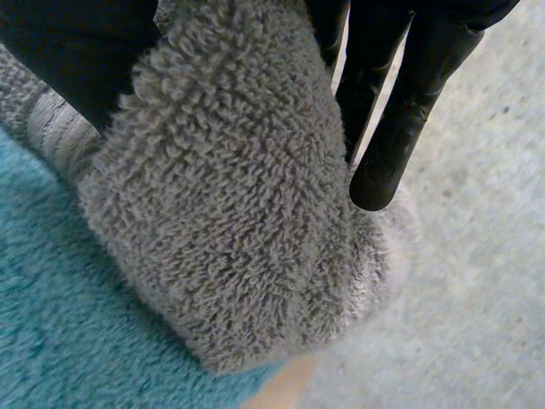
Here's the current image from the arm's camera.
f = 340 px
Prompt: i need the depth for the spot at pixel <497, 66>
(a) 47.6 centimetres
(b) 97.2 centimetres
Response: a

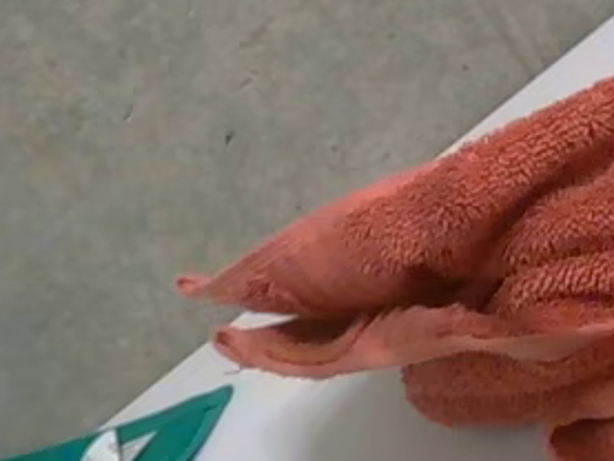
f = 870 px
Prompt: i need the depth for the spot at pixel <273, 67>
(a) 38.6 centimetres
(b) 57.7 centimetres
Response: b

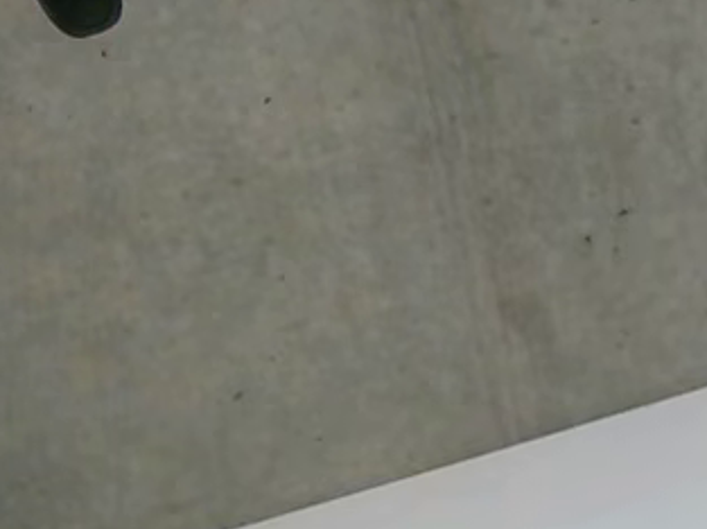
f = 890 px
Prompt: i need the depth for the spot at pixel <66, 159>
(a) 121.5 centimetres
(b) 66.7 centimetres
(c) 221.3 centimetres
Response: b

